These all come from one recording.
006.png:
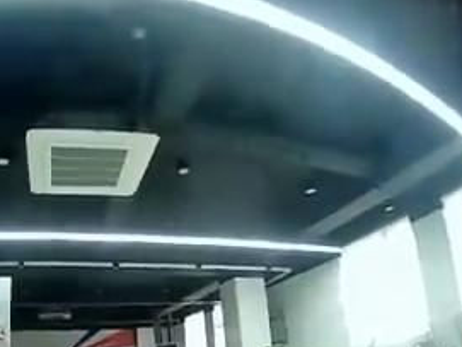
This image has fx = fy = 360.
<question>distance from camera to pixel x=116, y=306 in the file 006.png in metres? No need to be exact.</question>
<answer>5.2 m.</answer>
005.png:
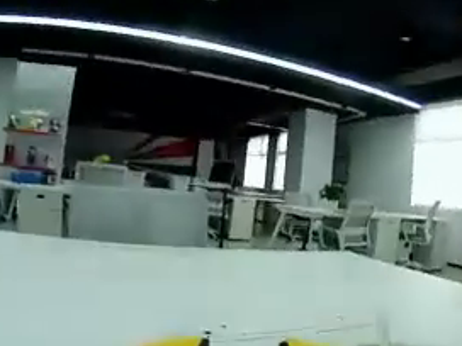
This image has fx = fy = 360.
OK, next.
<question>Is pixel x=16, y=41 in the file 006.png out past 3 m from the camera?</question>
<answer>Nope.</answer>
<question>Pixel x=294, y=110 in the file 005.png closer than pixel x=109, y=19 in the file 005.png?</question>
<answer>Nope.</answer>
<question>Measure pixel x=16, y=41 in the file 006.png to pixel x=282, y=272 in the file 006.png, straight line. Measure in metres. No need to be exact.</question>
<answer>6.1 m.</answer>
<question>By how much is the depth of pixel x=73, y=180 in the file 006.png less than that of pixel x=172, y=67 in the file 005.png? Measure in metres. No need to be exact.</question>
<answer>2.2 m.</answer>
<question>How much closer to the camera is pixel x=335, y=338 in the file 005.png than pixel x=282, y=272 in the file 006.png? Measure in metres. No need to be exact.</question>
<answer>6.4 m.</answer>
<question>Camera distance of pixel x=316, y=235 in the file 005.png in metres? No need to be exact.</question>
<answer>4.4 m.</answer>
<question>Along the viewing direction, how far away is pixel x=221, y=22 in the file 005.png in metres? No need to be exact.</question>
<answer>3.6 m.</answer>
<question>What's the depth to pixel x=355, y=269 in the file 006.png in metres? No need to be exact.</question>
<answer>5.9 m.</answer>
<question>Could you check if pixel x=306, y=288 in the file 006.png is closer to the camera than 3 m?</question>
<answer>Nope.</answer>
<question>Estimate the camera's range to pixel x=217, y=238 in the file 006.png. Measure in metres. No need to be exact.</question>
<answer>4.8 m.</answer>
